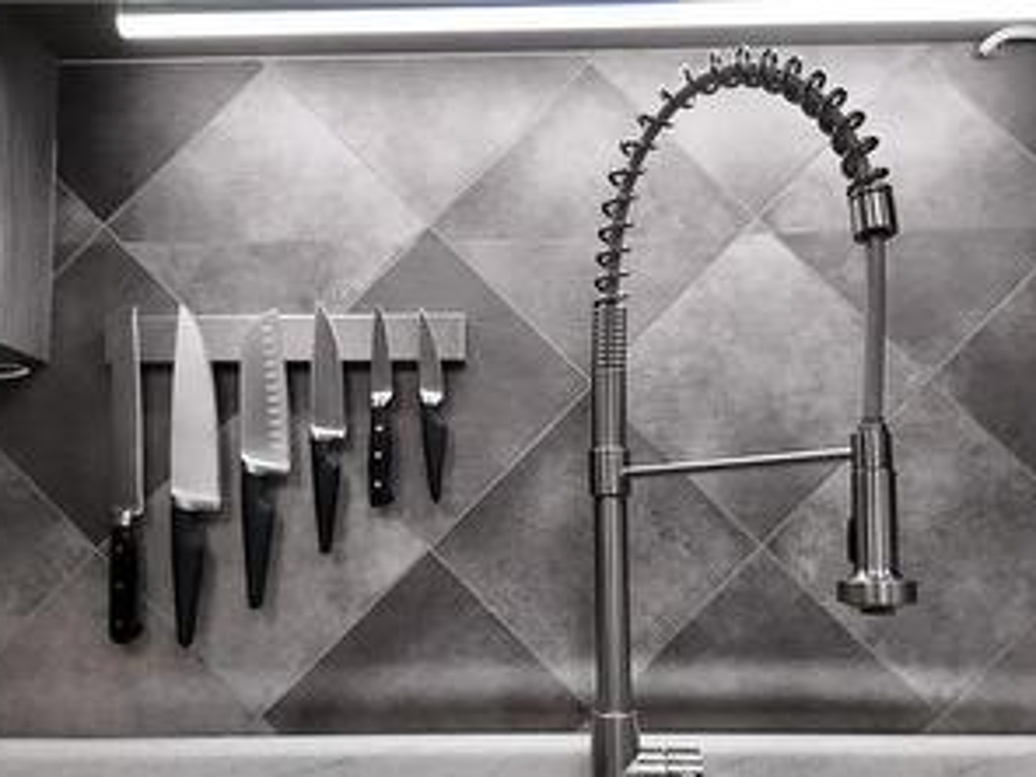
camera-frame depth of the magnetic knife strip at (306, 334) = 1205 mm
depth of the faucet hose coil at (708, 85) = 992 mm
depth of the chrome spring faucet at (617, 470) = 1031 mm
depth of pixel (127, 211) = 1242 mm
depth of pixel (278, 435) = 1190 mm
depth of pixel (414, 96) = 1251 mm
